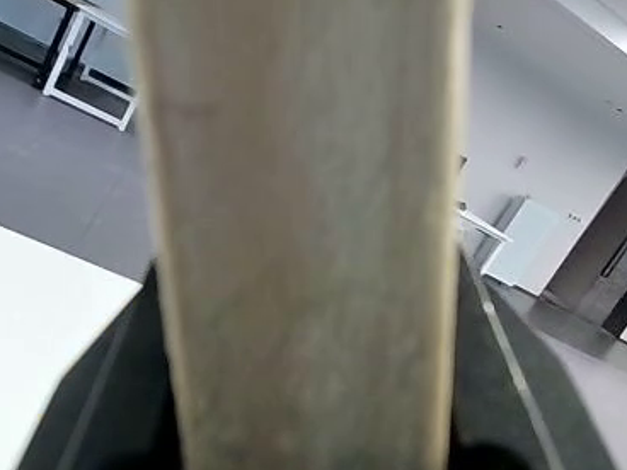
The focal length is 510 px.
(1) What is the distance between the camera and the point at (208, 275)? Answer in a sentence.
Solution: The distance between the lens and the point at (208, 275) is 5.2 cm.
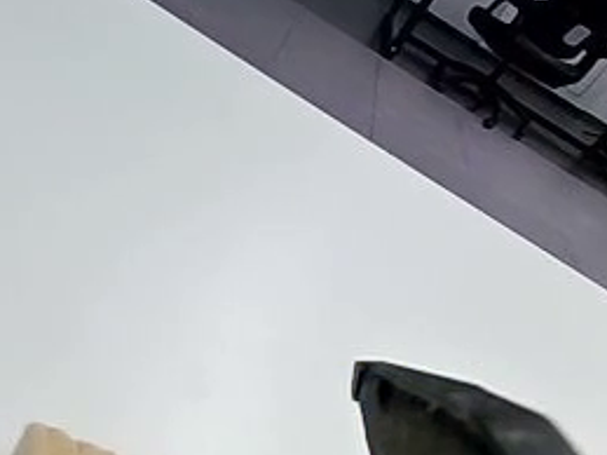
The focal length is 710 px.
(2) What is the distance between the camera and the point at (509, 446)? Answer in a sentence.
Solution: The distance between the lens and the point at (509, 446) is 7.1 cm.
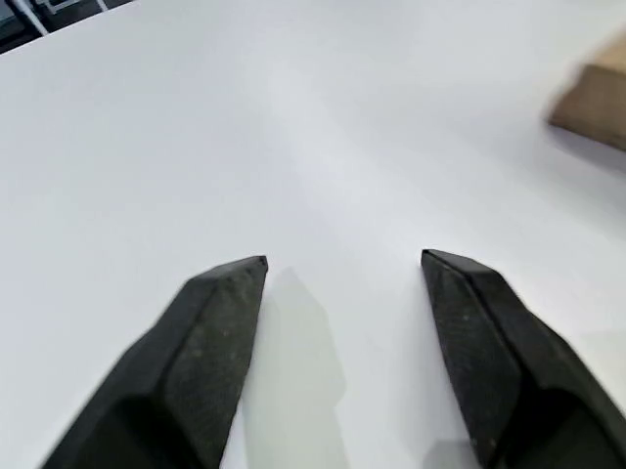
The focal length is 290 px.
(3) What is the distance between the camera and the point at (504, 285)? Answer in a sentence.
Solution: The distance between the lens and the point at (504, 285) is 6.5 cm.
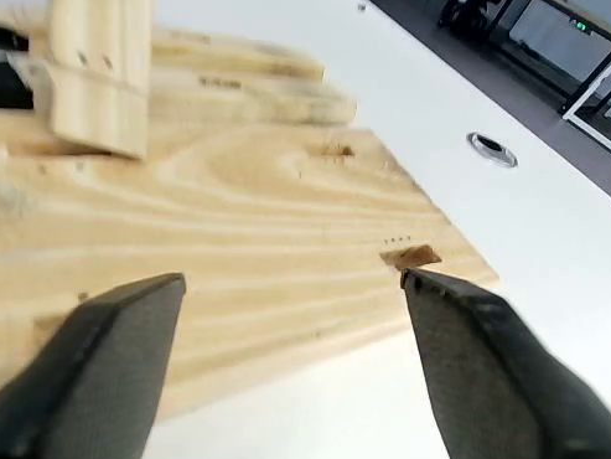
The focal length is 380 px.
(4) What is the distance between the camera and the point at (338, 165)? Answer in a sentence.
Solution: The distance between the lens and the point at (338, 165) is 24.4 cm.
